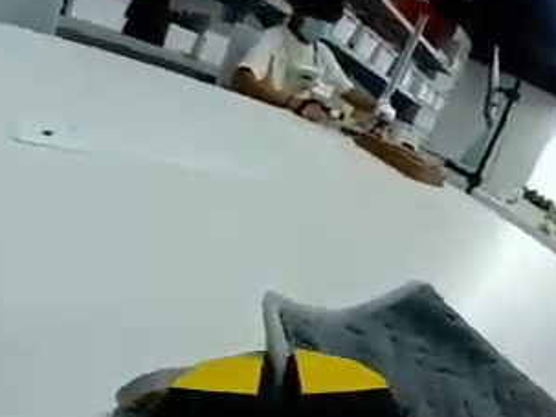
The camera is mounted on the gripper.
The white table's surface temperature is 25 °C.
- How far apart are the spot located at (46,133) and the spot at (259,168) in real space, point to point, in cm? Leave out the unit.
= 26.6
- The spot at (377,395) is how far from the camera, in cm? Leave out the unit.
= 8.8
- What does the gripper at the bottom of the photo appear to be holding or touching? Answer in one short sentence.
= It appears to be holding or touching a piece of grey cloth.
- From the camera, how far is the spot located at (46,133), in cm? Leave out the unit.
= 28.5
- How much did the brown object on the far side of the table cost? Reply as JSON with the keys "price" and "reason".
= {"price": null, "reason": "The photo doesn't show what it cost."}
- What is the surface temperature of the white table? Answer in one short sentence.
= The white table's surface temperature is 25 °C.
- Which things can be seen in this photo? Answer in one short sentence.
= A white table, a grey cloth, black and yellow gripper parts, a person in a light top, a brown object and shelves can be seen.
